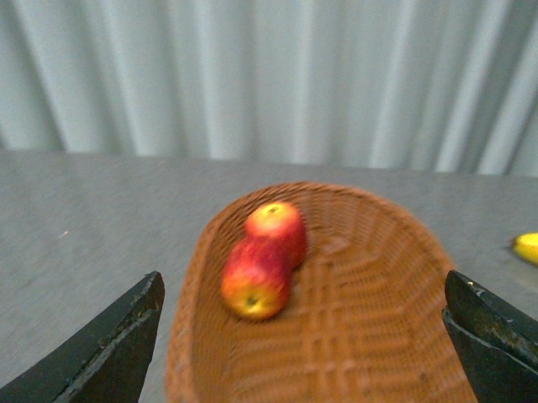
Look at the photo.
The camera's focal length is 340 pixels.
<question>Tell me how far into the scene the long yellow banana near (524, 243) sits, measured from the camera. A rough figure will do.</question>
<answer>37 cm.</answer>
<question>To get my fingers lined up with the long yellow banana near (524, 243), which way and how far do I move sideways? A rough figure will do.</question>
<answer>Right 28 cm.</answer>
<question>You're trying to reach the apple basket near (359, 335). Move left or right?</question>
<answer>Right.</answer>
<question>After a 5.4 cm push forward along its pointing axis, is the end effector still shy of the apple basket near (359, 335)? Reply YES or NO.</question>
<answer>YES.</answer>
